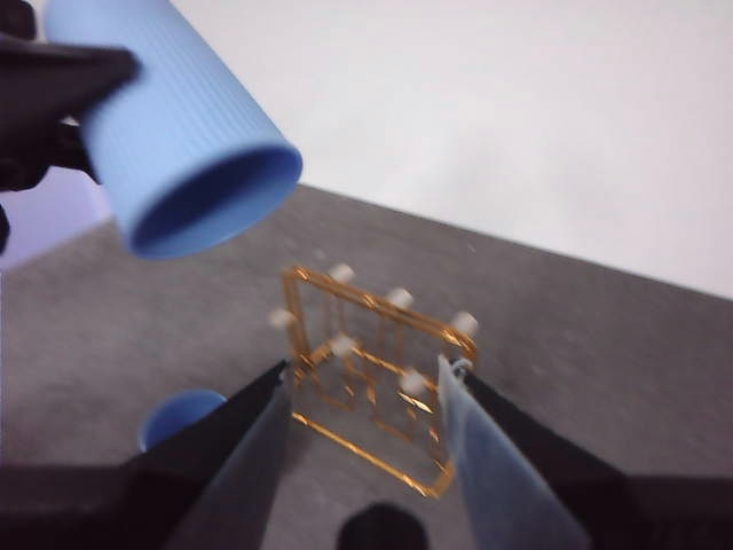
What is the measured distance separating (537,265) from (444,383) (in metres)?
0.742

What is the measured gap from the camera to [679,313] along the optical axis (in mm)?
730

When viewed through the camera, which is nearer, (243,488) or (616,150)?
(243,488)

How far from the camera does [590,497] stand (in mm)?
66

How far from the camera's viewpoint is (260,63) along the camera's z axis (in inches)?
37.75

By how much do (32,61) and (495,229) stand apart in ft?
2.617

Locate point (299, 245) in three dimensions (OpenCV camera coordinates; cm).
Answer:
(-13.1, -4.8, 88.8)

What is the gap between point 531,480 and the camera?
0.081m

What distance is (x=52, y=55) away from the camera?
17.5cm

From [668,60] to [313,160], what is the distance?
2.058 feet

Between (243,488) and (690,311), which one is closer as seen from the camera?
(243,488)

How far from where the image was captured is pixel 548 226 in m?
0.846

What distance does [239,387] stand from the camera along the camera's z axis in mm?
646

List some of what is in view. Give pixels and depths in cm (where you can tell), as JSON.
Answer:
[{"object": "standing cup", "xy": [181, 418]}, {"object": "rack", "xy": [378, 379], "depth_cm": 65.1}]

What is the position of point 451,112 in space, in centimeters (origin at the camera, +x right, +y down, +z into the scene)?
(12.1, -25.6, 82.4)

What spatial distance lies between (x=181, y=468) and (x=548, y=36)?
0.748 meters

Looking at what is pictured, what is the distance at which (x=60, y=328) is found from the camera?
0.739 meters

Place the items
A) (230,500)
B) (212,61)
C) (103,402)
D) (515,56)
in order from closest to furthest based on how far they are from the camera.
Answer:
(230,500) < (212,61) < (103,402) < (515,56)
